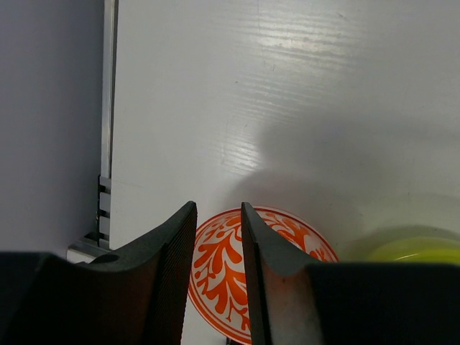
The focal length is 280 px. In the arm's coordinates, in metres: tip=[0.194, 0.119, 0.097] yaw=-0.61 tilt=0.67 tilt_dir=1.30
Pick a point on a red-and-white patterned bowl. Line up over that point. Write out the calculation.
Red-and-white patterned bowl: at (218, 295)
Spot straight below the gripper: (251, 169)
Offset right in the picture ≈ -0.018 m
Offset up in the picture ≈ -0.099 m
Picture right, in the arm's axes = (cos(yaw), sin(yaw)) = (cos(-0.61), sin(-0.61)) = (0.820, -0.573)
Picture up, in the arm's axes = (-sin(yaw), cos(yaw)) = (0.573, 0.820)
Move = offset right · picture right + offset up · picture up = -0.018 · (0.820, -0.573) + (-0.099) · (0.573, 0.820) = (-0.071, -0.071) m
New position = tip + move = (0.194, 0.119) + (-0.071, -0.071) = (0.123, 0.048) m
Distance to move = √((-0.071)² + (-0.071)²) = 0.100 m
Already lined up (within 0.02 m)? 0.100 ≥ 0.02, so no
